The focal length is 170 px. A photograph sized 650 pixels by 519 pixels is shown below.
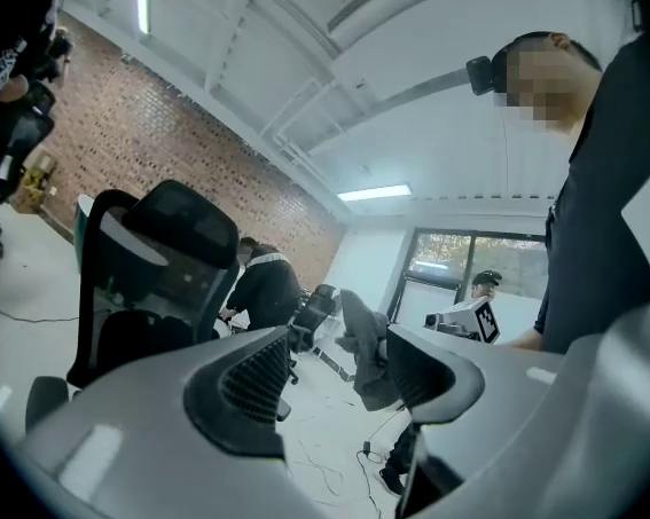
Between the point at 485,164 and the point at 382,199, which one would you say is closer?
the point at 485,164

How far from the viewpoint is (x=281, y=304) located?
1354 mm

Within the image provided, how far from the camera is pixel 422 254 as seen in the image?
258.0 centimetres

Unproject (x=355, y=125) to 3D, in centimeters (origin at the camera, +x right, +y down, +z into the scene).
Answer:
(31.3, -144.6, 153.5)

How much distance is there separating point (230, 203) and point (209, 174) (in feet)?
1.656

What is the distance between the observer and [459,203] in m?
2.007

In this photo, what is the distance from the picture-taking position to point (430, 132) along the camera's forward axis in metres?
1.324

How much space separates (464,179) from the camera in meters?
1.642

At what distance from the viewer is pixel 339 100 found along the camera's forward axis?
1.442 meters

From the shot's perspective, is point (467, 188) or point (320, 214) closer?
point (467, 188)

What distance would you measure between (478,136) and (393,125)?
896 millimetres

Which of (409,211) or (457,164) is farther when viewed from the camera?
(409,211)

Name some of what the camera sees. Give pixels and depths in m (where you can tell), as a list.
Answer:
- chair (157, 262)
- cloth (362, 348): 0.172 m

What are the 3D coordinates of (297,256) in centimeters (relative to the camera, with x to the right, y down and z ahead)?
(-49.0, -5.9, 306.9)

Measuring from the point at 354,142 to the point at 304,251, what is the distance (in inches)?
77.92

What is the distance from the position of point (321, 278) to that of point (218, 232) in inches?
119.79

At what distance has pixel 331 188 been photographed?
2.811m

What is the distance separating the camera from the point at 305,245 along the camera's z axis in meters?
3.150
